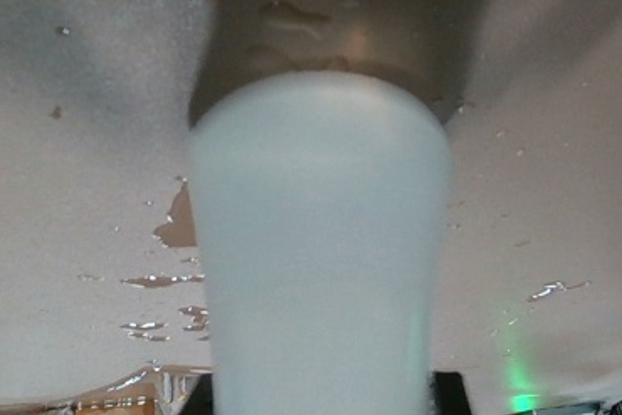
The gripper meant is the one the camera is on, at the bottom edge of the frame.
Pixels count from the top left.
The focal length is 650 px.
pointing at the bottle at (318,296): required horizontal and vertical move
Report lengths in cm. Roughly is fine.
left: 0 and up: 3
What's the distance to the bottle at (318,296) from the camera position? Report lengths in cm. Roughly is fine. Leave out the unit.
14
